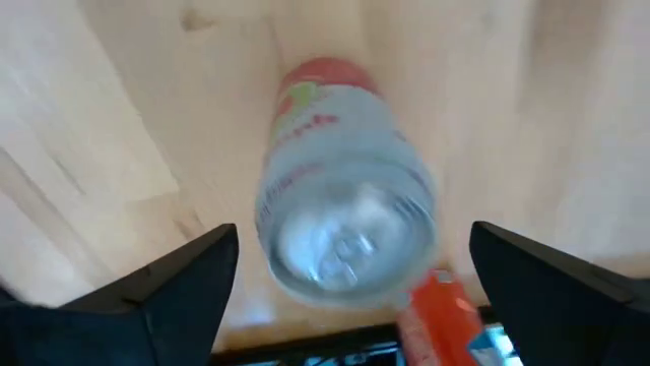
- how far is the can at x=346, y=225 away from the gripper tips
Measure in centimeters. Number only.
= 1.2
